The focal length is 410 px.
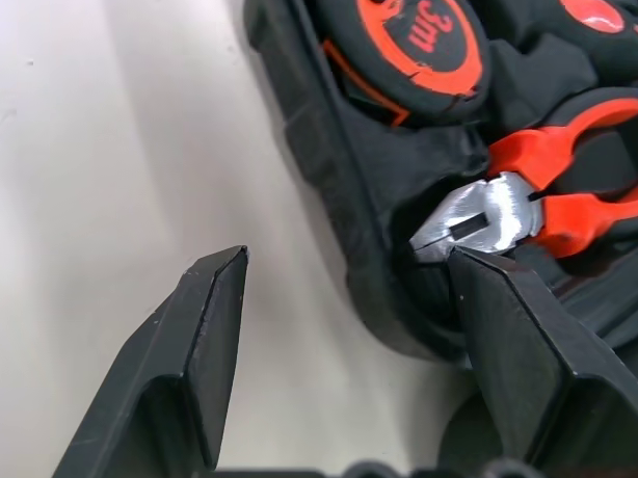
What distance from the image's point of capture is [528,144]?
120 millimetres

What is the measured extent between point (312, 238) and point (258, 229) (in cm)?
1.7

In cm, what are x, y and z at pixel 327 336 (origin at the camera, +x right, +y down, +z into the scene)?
(0.3, 2.8, 11.9)

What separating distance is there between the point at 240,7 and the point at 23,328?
4.40 inches

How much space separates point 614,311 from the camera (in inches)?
4.70

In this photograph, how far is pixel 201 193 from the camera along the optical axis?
115 mm

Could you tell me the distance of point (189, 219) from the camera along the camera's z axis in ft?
0.366

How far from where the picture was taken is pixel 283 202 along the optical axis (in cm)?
12.3

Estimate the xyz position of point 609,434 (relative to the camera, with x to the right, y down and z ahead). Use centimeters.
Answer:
(4.2, 2.8, 5.8)

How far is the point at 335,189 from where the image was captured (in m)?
0.109

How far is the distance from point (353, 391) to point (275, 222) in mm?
54

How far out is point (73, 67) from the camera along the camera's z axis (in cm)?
11.0

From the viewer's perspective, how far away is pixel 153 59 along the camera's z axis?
0.390 feet

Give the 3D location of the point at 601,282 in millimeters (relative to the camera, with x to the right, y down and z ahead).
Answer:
(84, 13, 122)

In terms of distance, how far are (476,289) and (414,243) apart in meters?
0.022

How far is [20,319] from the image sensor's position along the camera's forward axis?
0.091 m

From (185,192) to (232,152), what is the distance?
19mm

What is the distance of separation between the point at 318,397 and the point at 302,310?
0.081 feet

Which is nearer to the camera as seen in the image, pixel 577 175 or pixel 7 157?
pixel 7 157

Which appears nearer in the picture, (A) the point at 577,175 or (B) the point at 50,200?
(B) the point at 50,200

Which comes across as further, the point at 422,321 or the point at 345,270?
the point at 345,270
